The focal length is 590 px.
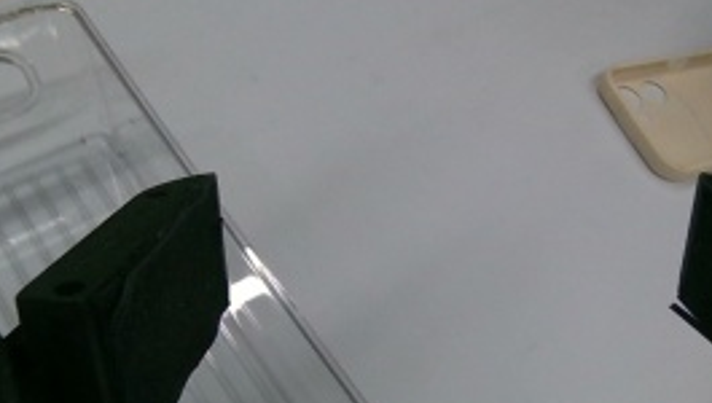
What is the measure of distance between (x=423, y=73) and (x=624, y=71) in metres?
0.129

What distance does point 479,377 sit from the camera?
23.8 cm

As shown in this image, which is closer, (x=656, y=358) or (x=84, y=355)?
(x=84, y=355)

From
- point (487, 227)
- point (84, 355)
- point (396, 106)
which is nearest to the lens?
point (84, 355)

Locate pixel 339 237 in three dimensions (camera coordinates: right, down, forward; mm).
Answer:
(-6, 16, 266)

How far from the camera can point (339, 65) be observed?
1.059 ft

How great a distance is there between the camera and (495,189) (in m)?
0.291

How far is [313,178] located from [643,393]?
178 millimetres

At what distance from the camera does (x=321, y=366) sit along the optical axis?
0.768ft

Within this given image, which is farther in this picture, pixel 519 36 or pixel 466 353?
pixel 519 36

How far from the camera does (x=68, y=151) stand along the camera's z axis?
270 millimetres

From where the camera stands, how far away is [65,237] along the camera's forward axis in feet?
0.814

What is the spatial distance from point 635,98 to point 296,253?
0.231m

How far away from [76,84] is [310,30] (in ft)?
0.433

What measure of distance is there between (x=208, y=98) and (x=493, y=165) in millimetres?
148

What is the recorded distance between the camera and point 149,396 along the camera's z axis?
0.076m

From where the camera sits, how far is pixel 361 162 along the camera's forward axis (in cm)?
29.0

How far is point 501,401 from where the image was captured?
0.234m

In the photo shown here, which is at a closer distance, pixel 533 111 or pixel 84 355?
pixel 84 355

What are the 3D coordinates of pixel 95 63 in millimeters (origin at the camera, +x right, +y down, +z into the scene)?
(-101, -54, 241)

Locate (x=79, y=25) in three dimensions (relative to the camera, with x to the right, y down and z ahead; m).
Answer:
(-0.100, -0.064, 0.224)

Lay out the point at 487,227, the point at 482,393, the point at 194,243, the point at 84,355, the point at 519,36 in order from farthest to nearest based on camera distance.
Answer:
the point at 519,36 → the point at 487,227 → the point at 482,393 → the point at 194,243 → the point at 84,355
